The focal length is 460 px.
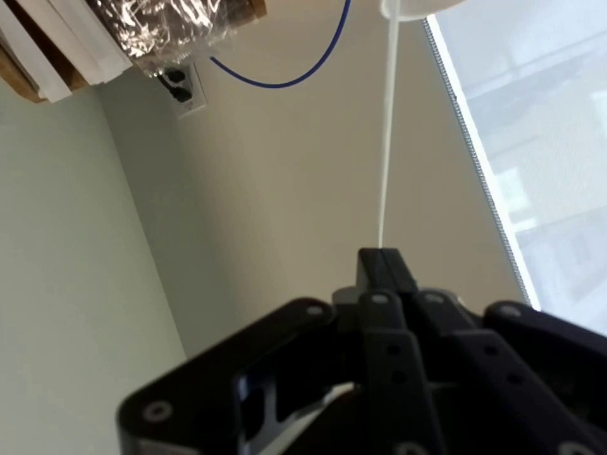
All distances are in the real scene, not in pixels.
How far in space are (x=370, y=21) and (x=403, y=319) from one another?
81.1 centimetres

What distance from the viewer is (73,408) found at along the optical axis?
0.664 meters

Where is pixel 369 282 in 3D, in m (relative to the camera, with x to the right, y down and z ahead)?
(0.020, 0.017, 0.142)

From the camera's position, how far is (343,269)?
86.0cm

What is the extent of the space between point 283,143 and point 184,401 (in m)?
0.810

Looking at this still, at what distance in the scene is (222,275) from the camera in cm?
91.6

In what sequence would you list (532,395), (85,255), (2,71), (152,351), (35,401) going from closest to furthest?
(532,395)
(2,71)
(35,401)
(85,255)
(152,351)

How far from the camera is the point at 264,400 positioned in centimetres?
10.2

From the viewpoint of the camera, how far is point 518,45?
32.44 inches

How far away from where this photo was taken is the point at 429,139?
2.668ft

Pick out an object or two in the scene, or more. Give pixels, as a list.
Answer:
- thin white stick (389, 113)

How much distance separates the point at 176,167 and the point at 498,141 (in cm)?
61.1

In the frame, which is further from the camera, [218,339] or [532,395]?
[218,339]

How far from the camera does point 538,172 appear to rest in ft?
2.722

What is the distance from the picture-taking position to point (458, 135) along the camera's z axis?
804mm

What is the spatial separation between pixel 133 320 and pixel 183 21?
67.4 cm

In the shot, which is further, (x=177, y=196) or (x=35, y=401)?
(x=177, y=196)

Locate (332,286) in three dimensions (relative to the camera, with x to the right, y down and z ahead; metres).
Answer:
(0.053, 0.111, 0.867)
